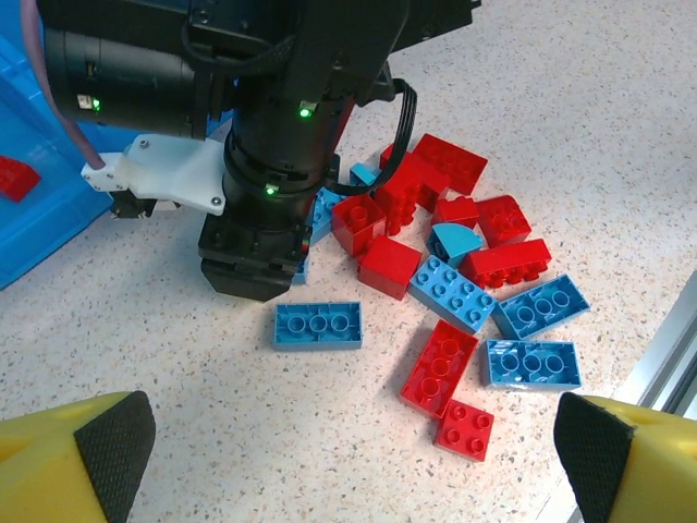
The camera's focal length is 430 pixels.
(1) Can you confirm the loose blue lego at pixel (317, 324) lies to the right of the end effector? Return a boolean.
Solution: False
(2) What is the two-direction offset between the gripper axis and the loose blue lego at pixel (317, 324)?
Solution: Left 2.8 cm, then down 11.5 cm.
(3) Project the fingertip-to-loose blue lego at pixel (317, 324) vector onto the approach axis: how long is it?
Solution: 19.6 cm.
